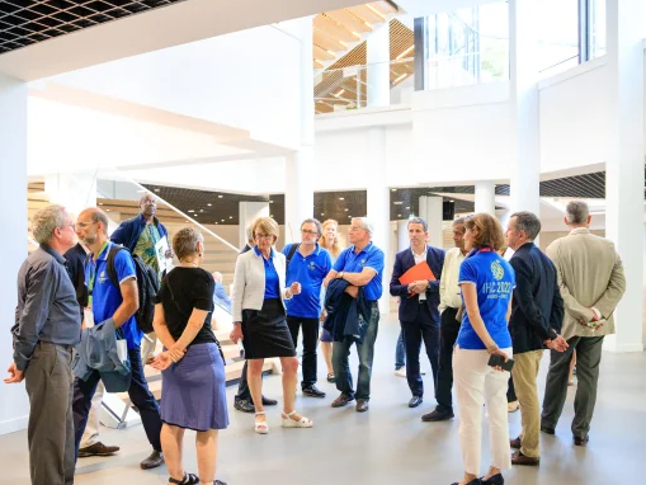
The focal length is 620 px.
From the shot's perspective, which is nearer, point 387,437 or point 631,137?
point 387,437

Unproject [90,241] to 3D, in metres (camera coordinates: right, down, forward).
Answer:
(-1.38, 0.00, 3.62)

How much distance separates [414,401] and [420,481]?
6.09 ft

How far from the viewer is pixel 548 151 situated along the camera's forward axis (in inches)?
437

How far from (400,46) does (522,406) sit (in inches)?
634

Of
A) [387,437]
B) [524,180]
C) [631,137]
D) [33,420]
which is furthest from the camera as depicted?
[524,180]

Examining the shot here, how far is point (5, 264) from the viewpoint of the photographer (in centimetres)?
457

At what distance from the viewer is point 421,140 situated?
42.8ft

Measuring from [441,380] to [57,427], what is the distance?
9.99ft

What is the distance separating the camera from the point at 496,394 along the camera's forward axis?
339 cm

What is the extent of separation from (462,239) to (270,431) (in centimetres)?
212

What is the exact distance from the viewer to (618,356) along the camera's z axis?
828 cm

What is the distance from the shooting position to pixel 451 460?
3984 mm

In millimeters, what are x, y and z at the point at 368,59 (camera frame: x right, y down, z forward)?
(1165, -4697, 16043)

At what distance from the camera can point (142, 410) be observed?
12.4 ft

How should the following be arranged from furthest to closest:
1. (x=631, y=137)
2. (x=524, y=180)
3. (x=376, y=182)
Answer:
(x=376, y=182) → (x=524, y=180) → (x=631, y=137)

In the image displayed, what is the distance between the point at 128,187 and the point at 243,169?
25.4ft

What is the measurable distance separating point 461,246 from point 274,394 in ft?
7.48

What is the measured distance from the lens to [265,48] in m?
8.50

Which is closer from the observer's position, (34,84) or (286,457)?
(286,457)

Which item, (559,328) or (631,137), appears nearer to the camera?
(559,328)

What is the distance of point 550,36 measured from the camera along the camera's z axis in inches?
454

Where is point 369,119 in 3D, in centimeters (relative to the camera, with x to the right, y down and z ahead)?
(107, -279, 1426)
